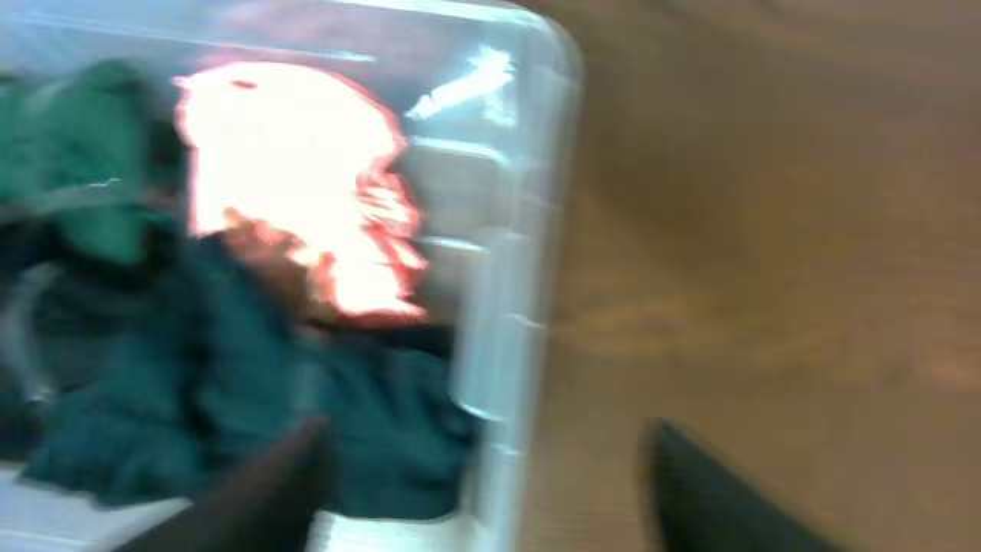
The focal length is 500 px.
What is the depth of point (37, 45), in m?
0.364
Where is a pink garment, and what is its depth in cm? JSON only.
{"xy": [295, 140], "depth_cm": 27.5}
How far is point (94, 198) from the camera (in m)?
0.287
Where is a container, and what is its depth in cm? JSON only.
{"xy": [468, 63], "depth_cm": 36.3}
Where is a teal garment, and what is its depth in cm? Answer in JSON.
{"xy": [212, 382], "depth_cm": 25.0}
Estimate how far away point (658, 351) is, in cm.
33.3
